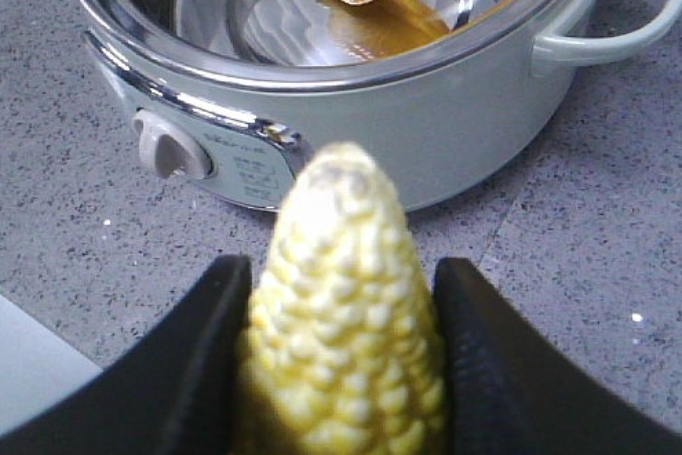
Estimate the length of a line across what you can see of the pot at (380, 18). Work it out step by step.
Actual span ≈ 21.9 cm
Edges: (90, 18), (675, 18)
Apparent span = 675 − 90 = 585 px
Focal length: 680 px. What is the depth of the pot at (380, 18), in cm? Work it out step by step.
Distance = focal length × actual span ÷ apparent span = 680 × 21.9 ÷ 585 = 25.5 cm
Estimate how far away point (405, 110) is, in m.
0.254
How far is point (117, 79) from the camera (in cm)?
27.5
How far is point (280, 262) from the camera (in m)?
0.091
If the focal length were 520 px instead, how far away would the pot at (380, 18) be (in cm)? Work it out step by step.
Distance = focal length × actual span ÷ apparent span = 520 × 21.9 ÷ 585 = 19.5 cm
